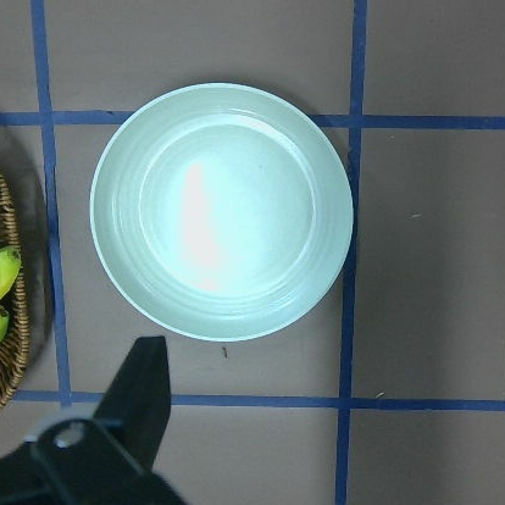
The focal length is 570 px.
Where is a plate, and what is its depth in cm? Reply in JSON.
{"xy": [221, 203], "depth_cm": 44.4}
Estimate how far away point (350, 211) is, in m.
0.42
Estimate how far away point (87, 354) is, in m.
0.48
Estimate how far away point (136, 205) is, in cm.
44.2
